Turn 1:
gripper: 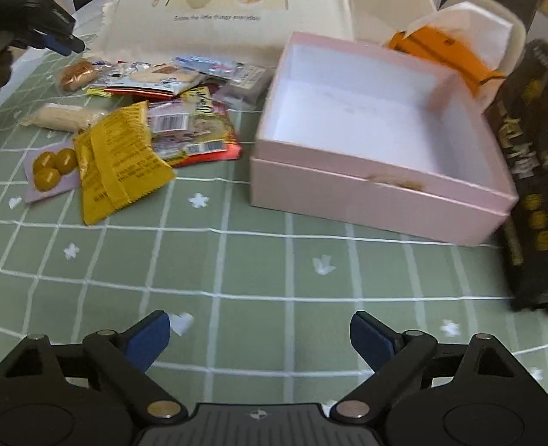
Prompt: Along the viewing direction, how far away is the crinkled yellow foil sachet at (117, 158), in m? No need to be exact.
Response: 0.27

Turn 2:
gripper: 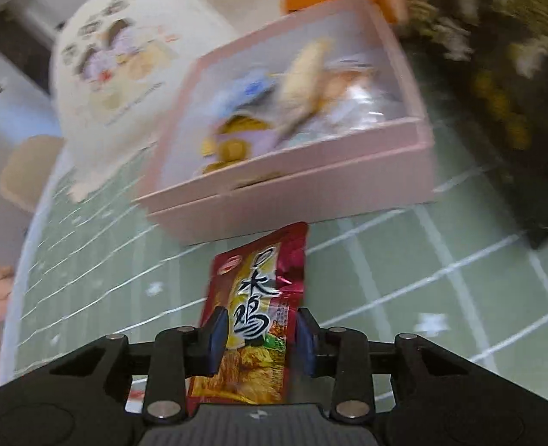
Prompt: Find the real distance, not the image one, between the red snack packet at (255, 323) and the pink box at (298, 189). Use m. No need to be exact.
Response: 0.08

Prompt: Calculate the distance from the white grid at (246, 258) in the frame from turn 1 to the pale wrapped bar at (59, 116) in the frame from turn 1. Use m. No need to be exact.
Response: 0.32

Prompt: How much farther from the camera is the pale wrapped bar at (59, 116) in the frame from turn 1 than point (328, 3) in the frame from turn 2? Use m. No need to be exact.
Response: 0.09

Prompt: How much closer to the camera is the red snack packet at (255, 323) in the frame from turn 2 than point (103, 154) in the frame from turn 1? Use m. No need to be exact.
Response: 0.11

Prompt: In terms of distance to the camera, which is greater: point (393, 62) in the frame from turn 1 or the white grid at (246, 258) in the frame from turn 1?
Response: point (393, 62) in the frame from turn 1

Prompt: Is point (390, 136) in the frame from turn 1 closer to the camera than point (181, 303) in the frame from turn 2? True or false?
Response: false

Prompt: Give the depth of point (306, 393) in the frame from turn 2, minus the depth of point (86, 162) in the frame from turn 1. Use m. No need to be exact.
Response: -0.13

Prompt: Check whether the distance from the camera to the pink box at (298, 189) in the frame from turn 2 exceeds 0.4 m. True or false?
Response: false

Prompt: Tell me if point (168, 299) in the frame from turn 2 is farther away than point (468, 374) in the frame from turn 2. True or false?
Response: true

